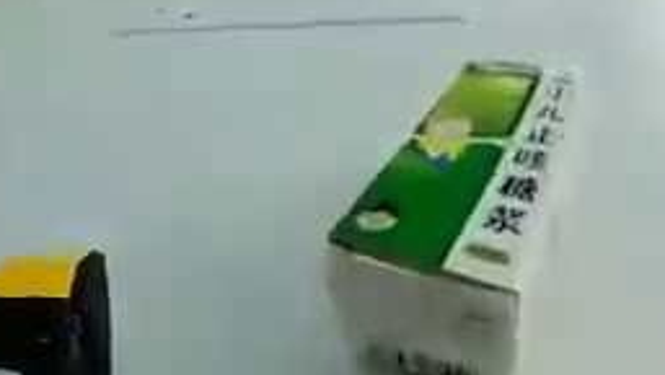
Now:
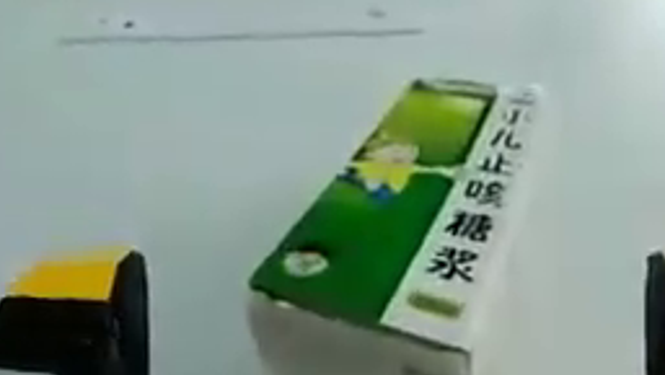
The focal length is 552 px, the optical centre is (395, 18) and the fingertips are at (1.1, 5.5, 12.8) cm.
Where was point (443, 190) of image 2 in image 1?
[495, 157]
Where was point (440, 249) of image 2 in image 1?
[493, 207]
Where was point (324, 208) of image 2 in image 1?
[390, 174]
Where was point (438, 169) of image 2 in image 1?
[490, 140]
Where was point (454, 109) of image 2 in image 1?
[503, 88]
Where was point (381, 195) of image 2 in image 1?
[441, 162]
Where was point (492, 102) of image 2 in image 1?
[537, 81]
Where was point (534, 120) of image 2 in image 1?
[575, 96]
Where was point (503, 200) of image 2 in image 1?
[547, 166]
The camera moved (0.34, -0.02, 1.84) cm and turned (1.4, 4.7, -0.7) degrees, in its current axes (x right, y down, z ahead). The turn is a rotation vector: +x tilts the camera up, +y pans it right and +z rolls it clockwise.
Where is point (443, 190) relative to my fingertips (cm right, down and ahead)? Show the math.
Same point in image 1: (495, 157)
Lens distortion: too large to triangulate
Depth by eye ≈ 14.0 cm
Right of the camera ≈ 1.3 cm
Down from the camera ≈ 4.5 cm
From the fingertips = (right, down, depth) - fingertips = (1.3, 4.5, 14.0) - (1.1, 5.5, 12.8) = (0.2, -1.0, 1.2) cm
Between the fingers? maybe
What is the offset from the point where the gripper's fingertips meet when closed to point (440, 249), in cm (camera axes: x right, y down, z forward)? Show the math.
Same point in image 1: (493, 207)
Lens distortion: too large to triangulate
Depth by eye ≈ 11.9 cm
Right of the camera ≈ 1.0 cm
Down from the camera ≈ 5.3 cm
From the fingertips = (right, down, depth) - fingertips = (1.0, 5.3, 11.9) - (1.1, 5.5, 12.8) = (-0.1, -0.2, -0.9) cm
Between the fingers? yes
